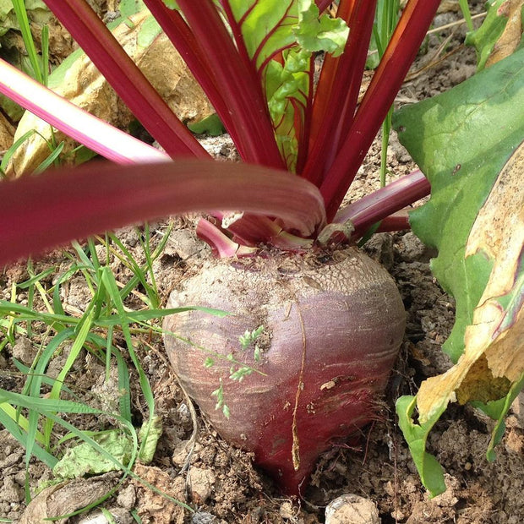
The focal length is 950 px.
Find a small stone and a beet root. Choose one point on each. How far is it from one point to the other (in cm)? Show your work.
Small stone: pixel (352, 510), depth ≈ 37.4 cm
Beet root: pixel (296, 352), depth ≈ 36.5 cm
Difference in the image plane ≈ 6.7 cm
Depth difference = 37.4 - 36.5 = 0.9 cm
Distance = √(difference in the image plane² + depth difference²) = √(6.7² + 0.9²) = 6.8 cm
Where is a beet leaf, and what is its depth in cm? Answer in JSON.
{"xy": [472, 241], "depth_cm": 33.4}
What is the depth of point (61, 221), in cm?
22.2
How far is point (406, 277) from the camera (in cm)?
43.9
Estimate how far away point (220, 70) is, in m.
0.333
